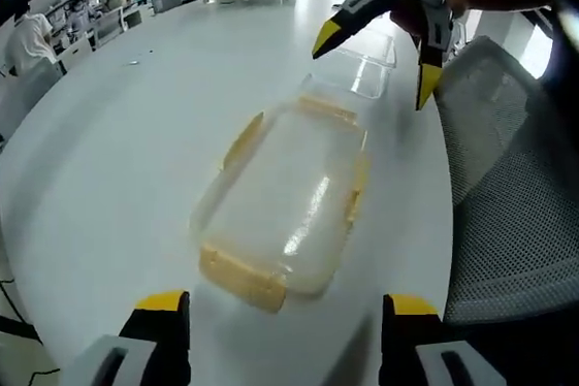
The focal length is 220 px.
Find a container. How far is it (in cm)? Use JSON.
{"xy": [272, 222], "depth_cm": 16.4}
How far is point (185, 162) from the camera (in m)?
0.189
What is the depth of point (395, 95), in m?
0.274
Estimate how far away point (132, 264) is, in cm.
13.7
